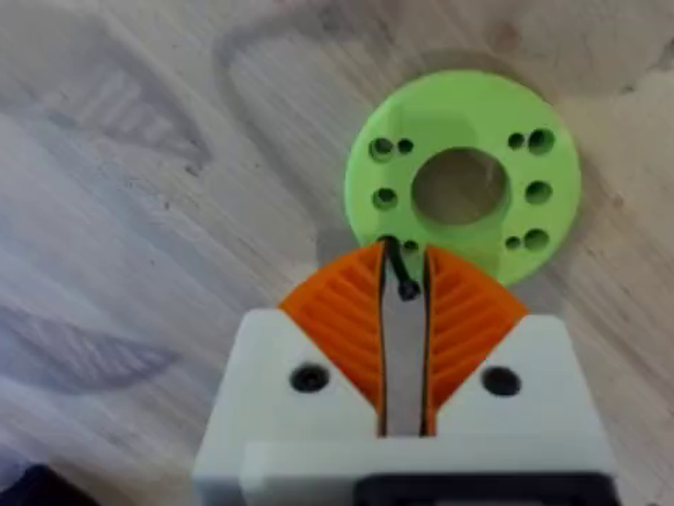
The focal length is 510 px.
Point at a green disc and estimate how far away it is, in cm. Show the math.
Location: (458, 110)
Endpoints: (348, 163), (579, 185)
Apparent size = sqrt((579 - 348)^2 + (185 - 163)^2) = 232 px
Physical size: about 8.5 cm
Distance from the camera = focal length * physical size / apparent size = 510 * 8.5 / 232 = 18.7 cm
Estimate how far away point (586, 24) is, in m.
0.186
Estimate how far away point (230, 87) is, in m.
0.200
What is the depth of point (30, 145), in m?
0.213
